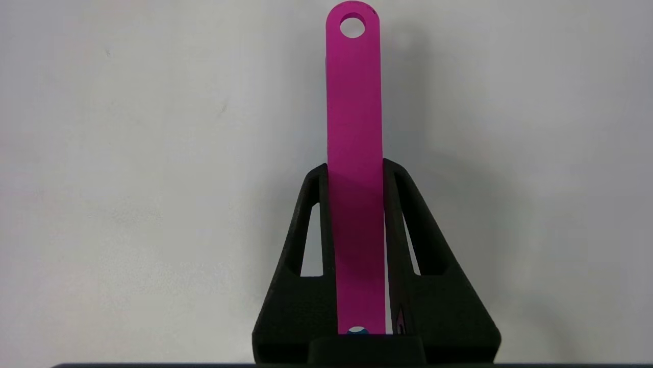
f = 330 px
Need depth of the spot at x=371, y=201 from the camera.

Maybe 123mm.

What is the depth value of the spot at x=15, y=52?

Roughly 157mm.

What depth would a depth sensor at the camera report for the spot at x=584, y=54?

Maybe 149mm.

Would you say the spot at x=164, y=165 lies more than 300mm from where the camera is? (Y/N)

N

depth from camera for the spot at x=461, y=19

About 152mm from the camera.

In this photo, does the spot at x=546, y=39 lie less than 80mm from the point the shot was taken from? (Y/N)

N

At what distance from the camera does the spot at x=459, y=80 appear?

That's 150mm.

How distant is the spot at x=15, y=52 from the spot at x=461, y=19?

I'd say 210mm.

